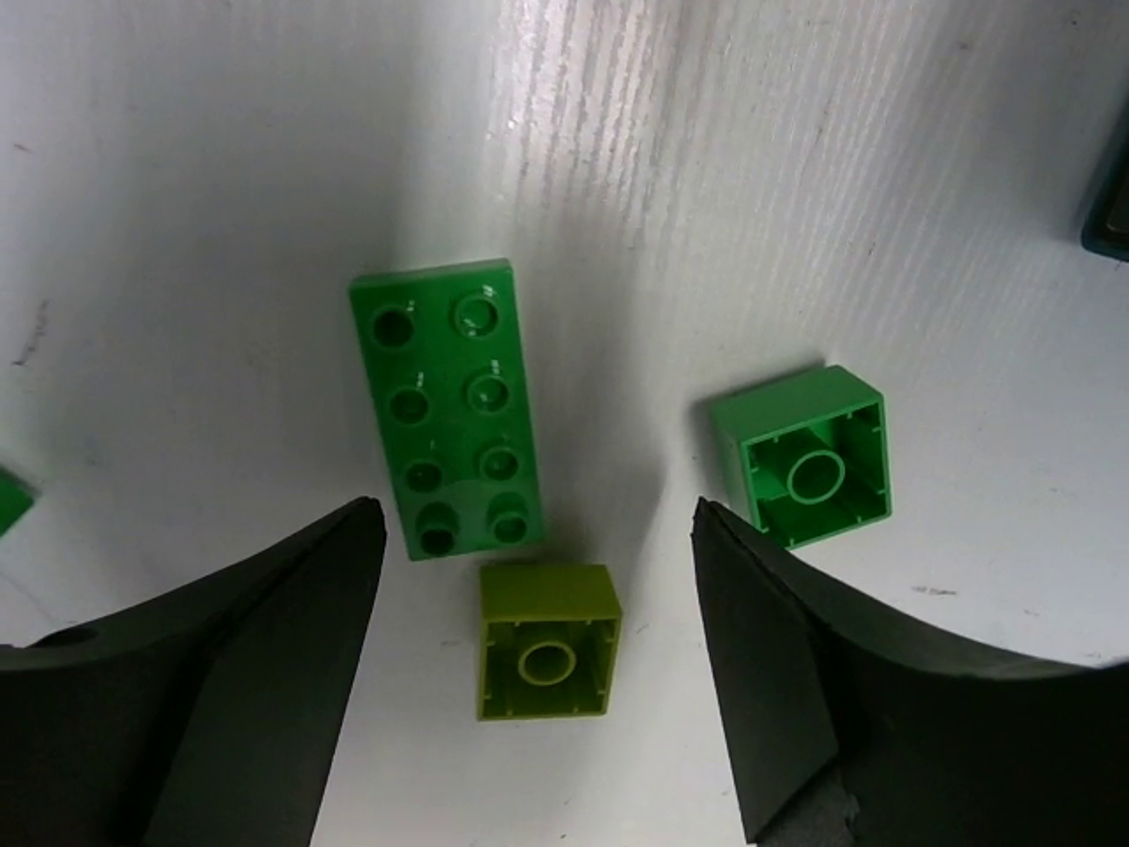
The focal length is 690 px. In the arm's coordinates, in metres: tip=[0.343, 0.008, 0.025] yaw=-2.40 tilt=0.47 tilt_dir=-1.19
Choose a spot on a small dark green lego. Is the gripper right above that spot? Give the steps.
Small dark green lego: pixel (436, 330)
Where the gripper would land: (532, 499)
Error right in the image: about -0.019 m
Error up in the image: about 0.039 m
Image right, in the arm's axes = (cos(yaw), sin(yaw)) = (cos(-2.40), sin(-2.40)) = (-0.737, -0.675)
Image up, in the arm's axes = (-sin(yaw), cos(yaw)) = (0.675, -0.737)
Move = error right * image right + error up * image up = -0.019 * (-0.737, -0.675) + 0.039 * (0.675, -0.737) = (0.040, -0.016) m
New position = tip + move = (0.343, 0.008) + (0.040, -0.016) = (0.383, -0.008) m
Distance to move = sqrt(0.040^2 + (-0.016)^2) = 0.043 m
Lined up (within 0.02 m)? 0.043 >= 0.02, so no
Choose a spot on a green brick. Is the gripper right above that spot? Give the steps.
Green brick: pixel (801, 440)
Where the gripper would land: (532, 499)
Error right in the image: about 0.056 m
Error up in the image: about 0.015 m
Image right, in the arm's axes = (cos(yaw), sin(yaw)) = (cos(-2.40), sin(-2.40)) = (-0.737, -0.675)
Image up, in the arm's axes = (-sin(yaw), cos(yaw)) = (0.675, -0.737)
Move = error right * image right + error up * image up = 0.056 * (-0.737, -0.675) + 0.015 * (0.675, -0.737) = (-0.031, -0.049) m
New position = tip + move = (0.343, 0.008) + (-0.031, -0.049) = (0.312, -0.041) m
Distance to move = sqrt((-0.031)^2 + (-0.049)^2) = 0.058 m
Lined up (within 0.02 m)? 0.058 >= 0.02, so no
